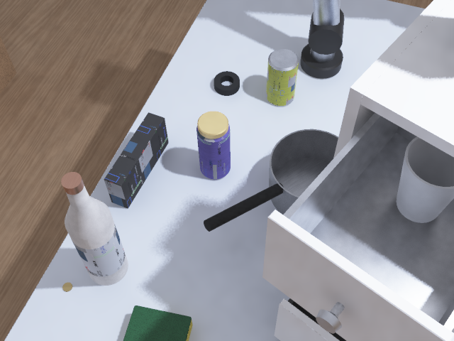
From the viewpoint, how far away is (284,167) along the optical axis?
1.23m

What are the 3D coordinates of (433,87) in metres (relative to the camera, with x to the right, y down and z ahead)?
(0.233, -0.094, 0.656)

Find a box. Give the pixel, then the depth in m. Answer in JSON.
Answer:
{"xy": [137, 160], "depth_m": 1.142}

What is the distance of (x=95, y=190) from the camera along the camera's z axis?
3.958 feet

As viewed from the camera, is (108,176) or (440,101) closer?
(440,101)

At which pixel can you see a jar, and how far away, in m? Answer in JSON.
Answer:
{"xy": [213, 144], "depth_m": 1.112}

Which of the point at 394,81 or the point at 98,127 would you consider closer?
the point at 394,81

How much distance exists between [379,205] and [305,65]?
2.202 ft

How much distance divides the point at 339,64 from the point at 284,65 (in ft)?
0.62

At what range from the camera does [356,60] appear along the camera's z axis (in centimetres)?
140.7

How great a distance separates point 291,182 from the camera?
1.21 meters

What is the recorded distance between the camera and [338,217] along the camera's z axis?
75.3 centimetres

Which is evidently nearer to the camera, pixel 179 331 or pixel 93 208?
pixel 93 208

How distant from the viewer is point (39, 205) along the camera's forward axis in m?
2.01

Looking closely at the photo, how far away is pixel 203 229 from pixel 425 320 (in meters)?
0.67

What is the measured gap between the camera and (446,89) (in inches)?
25.77

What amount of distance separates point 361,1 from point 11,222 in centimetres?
132.9

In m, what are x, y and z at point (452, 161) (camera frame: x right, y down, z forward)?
(0.278, -0.011, 0.716)

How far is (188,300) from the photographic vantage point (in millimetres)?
1069
